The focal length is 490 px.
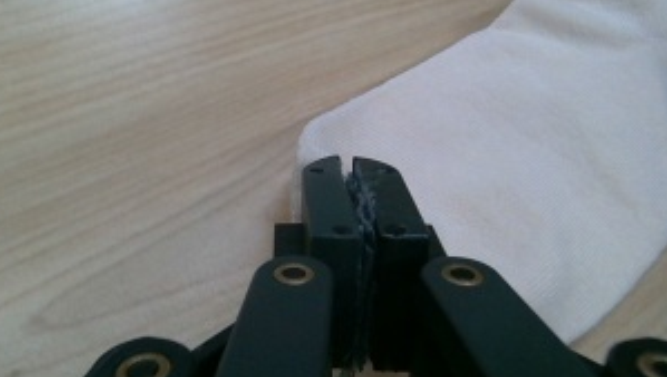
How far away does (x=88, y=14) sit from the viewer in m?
0.146

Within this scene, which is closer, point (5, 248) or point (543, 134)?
point (5, 248)

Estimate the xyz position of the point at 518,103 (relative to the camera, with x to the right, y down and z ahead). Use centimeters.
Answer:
(5.9, -2.7, 15.9)

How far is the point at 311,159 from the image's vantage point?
12.7 cm

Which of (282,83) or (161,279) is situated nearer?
(161,279)

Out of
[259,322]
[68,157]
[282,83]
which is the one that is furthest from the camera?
[282,83]

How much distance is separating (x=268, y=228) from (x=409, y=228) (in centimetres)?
5.2

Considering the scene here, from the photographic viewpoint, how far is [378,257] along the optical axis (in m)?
0.083

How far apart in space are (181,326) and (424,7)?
14.2 cm

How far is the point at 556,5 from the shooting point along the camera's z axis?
0.592 feet

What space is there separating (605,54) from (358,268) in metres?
0.146

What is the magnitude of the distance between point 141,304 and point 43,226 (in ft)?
0.103

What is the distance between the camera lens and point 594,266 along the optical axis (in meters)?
0.125

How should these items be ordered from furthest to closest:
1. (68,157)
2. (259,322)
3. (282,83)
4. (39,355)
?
(282,83)
(68,157)
(39,355)
(259,322)

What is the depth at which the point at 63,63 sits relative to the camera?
136mm

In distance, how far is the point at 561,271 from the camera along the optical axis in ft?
0.388

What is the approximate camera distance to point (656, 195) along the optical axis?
0.491 feet

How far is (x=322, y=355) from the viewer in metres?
0.058

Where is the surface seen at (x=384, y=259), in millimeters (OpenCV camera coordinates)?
(8, 12, 82)

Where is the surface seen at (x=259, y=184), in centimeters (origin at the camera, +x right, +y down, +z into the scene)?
(-2.0, -0.1, 13.2)

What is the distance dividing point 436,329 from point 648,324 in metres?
0.099

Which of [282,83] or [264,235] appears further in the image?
[282,83]
